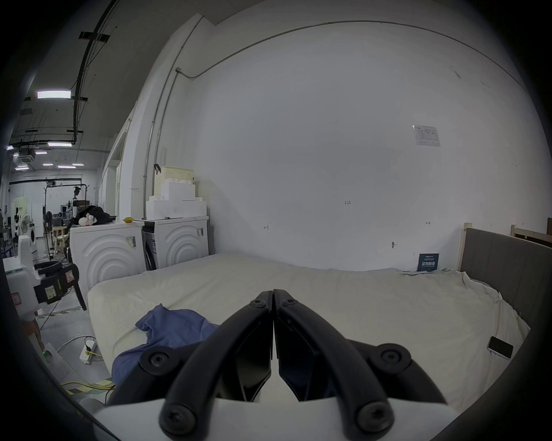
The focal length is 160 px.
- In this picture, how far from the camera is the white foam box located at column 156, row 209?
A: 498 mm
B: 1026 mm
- B
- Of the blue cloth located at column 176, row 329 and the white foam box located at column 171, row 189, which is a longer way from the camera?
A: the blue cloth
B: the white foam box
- B
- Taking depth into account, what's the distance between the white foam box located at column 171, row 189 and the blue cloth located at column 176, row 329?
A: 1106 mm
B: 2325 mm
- A
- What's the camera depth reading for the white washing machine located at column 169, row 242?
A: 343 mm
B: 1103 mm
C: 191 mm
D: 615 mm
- B
